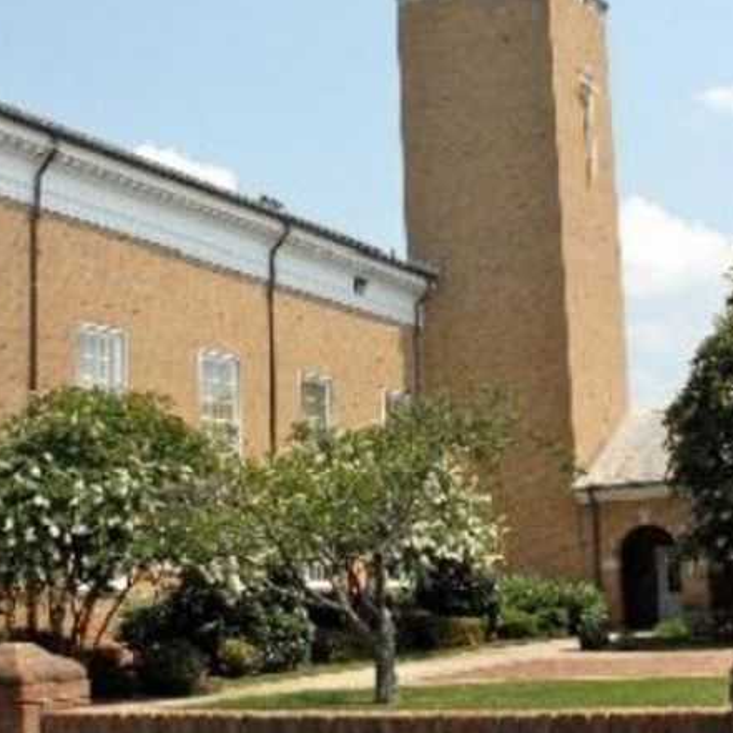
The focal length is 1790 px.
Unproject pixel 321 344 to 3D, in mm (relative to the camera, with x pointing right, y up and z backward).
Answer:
(-946, 459, -37882)

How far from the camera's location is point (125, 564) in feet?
79.0

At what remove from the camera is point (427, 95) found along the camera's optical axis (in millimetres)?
41390

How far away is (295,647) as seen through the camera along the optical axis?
2814 centimetres

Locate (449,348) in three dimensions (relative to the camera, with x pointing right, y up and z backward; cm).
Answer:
(192, 42, -4126)

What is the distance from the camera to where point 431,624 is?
1303 inches

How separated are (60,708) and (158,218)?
24.6 metres

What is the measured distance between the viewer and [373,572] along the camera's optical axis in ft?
67.3

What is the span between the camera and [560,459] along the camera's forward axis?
3895cm

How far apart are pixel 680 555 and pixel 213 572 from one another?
34.4ft

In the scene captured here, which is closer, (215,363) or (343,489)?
(343,489)

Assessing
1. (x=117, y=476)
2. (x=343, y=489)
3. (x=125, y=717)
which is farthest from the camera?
(x=117, y=476)

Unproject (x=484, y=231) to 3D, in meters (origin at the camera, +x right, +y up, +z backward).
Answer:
(2.69, 3.06, -40.62)

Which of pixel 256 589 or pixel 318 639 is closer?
pixel 256 589

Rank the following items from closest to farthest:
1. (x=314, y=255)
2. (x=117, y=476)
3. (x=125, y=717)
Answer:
(x=125, y=717)
(x=117, y=476)
(x=314, y=255)

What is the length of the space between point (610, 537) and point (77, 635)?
664 inches

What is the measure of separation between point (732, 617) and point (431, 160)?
13627 millimetres

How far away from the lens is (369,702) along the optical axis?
2014cm

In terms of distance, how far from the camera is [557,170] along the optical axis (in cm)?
3960

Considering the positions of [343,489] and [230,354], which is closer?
[343,489]

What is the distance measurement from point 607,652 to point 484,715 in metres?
21.4

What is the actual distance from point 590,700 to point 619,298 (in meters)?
24.3

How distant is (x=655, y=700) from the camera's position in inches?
704
